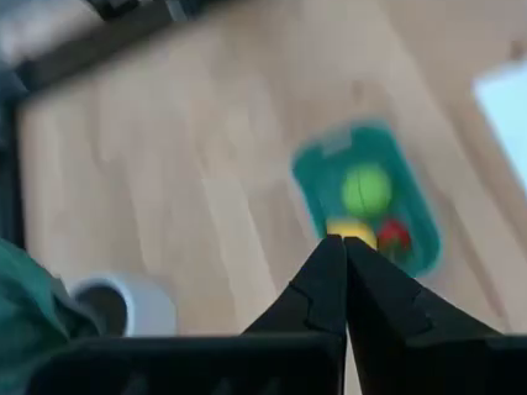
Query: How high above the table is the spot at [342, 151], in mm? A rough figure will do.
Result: 17 millimetres.
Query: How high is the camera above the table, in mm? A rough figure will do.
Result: 399 millimetres.
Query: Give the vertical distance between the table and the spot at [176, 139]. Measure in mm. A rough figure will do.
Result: 0 millimetres.
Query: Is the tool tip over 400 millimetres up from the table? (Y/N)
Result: N.
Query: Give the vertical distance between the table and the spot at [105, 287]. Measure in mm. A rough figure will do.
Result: 58 millimetres.
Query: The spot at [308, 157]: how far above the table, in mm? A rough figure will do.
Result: 23 millimetres.
